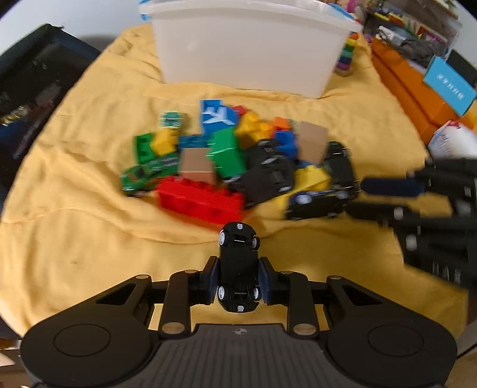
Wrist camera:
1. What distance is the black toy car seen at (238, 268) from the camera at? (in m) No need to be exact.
0.13 m
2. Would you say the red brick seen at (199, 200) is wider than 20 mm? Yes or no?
yes
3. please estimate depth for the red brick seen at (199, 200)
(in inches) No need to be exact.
7 in
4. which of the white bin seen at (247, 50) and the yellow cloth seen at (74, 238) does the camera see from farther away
the white bin
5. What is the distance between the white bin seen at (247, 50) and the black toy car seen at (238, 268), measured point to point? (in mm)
244 mm
